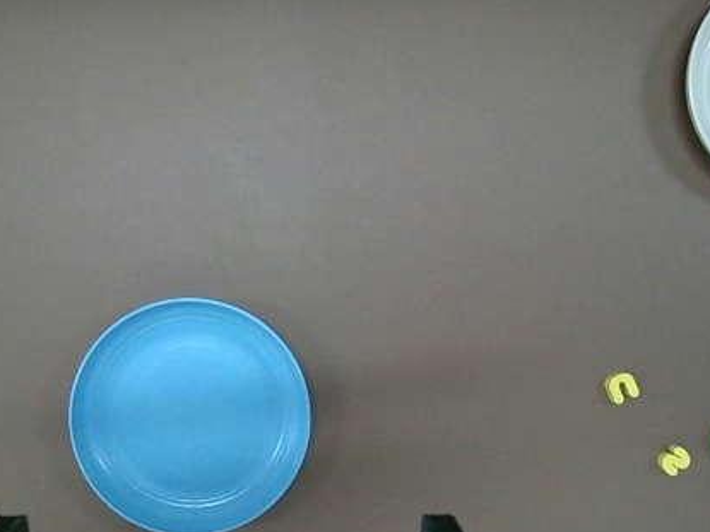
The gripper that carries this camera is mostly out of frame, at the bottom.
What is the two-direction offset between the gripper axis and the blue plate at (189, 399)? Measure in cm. left by 5.8, then down by 7.5
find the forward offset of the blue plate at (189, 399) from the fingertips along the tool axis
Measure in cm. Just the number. 39.3
